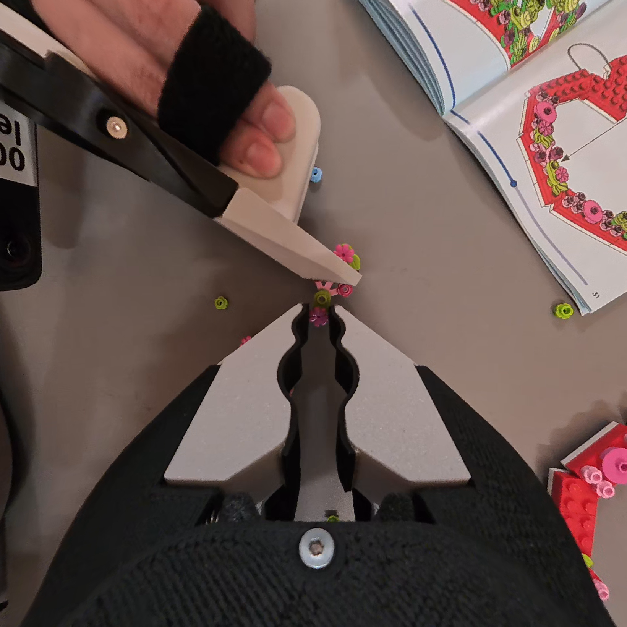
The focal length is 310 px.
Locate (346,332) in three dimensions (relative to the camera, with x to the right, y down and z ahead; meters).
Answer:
(0.012, 0.008, 0.111)

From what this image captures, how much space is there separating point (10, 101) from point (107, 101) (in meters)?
0.038

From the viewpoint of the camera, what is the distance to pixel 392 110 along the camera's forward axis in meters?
0.174

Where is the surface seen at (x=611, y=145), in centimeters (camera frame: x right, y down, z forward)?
(14.3, -7.9, 15.1)

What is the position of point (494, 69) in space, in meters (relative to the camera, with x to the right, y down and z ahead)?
(0.090, -0.119, 0.160)

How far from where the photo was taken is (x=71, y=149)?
20.4 centimetres

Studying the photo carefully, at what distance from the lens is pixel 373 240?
0.171 metres

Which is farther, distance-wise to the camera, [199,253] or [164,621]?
[199,253]

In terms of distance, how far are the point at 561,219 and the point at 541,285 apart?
3.3 centimetres

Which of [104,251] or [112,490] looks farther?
[104,251]

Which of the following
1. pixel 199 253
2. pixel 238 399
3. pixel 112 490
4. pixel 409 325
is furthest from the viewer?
pixel 199 253

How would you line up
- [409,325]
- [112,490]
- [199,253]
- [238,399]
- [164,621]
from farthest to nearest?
[199,253] > [409,325] > [238,399] > [112,490] > [164,621]

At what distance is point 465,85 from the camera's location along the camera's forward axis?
16.0cm

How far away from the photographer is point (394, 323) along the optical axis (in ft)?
0.544

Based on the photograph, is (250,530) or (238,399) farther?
(238,399)

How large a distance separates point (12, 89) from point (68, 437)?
0.601ft

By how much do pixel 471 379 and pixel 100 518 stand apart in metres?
0.159

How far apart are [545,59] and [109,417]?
307 mm

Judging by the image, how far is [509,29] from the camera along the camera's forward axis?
154 mm

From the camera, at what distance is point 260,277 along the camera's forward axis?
0.588 ft

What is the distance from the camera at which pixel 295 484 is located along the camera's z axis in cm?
16.6

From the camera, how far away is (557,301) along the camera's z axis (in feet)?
0.505

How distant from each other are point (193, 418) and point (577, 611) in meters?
0.080
